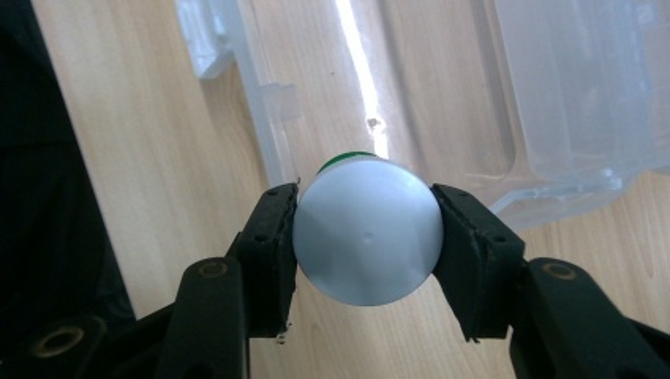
Find the true width of the white bottle. I need it in centimeters. Answer: 3.8 cm.
